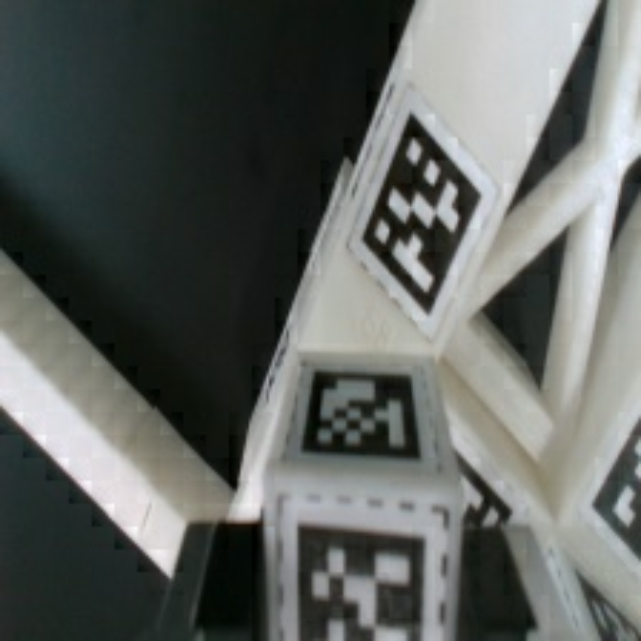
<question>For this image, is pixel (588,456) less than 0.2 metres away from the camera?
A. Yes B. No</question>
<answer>A</answer>
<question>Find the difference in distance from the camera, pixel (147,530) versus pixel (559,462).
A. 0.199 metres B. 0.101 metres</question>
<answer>B</answer>
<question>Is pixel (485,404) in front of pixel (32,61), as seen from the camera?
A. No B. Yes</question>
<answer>B</answer>
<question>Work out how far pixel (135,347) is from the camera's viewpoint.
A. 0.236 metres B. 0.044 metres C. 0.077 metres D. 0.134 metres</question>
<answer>A</answer>
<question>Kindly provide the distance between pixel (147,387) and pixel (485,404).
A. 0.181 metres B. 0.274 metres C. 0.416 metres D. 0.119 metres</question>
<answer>A</answer>
